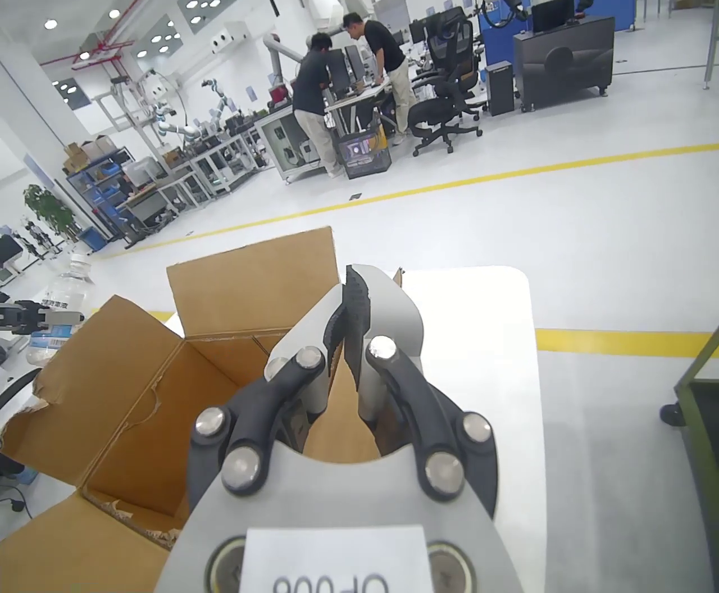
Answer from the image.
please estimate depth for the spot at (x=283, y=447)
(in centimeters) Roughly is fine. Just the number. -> 6
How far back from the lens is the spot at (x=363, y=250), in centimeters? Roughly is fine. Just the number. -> 192
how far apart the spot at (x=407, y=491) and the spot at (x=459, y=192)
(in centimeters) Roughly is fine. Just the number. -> 227
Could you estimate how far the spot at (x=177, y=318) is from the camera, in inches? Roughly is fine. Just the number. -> 34
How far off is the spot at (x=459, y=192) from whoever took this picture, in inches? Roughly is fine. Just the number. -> 79
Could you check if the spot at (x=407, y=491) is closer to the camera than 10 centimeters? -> yep
